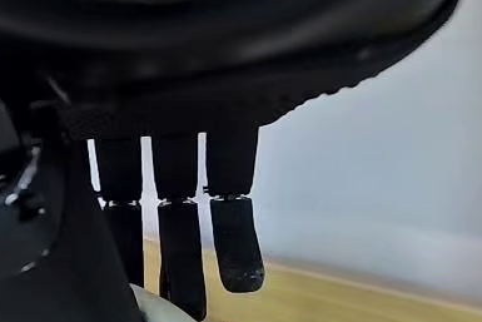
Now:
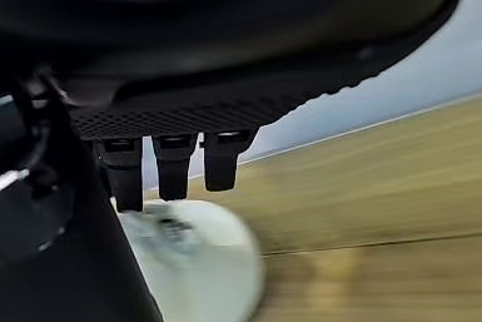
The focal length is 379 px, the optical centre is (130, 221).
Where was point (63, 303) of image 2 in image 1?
on the gripper
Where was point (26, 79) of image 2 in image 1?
on the gripper
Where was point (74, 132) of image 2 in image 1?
on the gripper
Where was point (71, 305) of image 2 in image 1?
on the gripper
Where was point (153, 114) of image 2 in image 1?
on the gripper
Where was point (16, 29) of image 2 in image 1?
on the gripper
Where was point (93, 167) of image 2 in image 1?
on the gripper
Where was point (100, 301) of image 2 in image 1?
on the gripper
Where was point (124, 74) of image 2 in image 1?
on the gripper
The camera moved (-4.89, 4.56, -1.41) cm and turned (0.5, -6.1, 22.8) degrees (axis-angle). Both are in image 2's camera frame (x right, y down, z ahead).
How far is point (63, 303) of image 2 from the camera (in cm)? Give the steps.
Match in image 1: it moves with the camera, so can't triangulate
Estimated depth: about 6.2 cm
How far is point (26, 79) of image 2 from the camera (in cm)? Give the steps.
Match in image 1: it moves with the camera, so can't triangulate
Estimated depth: about 5.8 cm
